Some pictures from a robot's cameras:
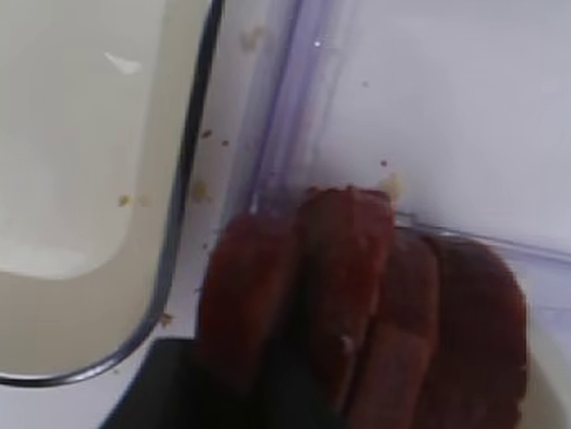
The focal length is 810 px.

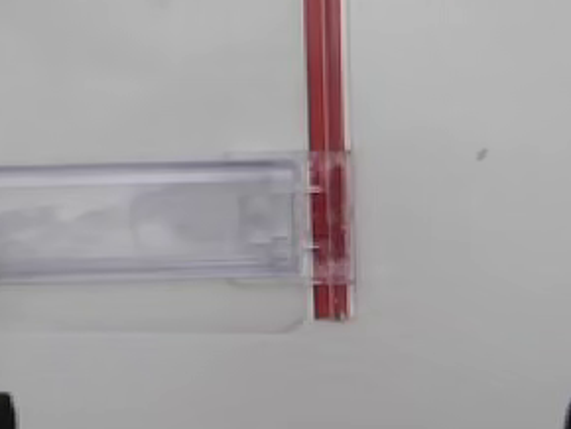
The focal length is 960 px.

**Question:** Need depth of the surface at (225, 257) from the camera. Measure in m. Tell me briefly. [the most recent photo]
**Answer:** That's 0.279 m.

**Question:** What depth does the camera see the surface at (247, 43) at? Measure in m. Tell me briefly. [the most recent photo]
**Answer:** About 0.271 m from the camera.

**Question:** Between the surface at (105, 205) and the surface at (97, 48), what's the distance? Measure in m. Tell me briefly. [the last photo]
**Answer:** Best guess: 0.045 m.

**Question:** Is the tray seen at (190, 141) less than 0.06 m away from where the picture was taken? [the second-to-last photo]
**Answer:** no

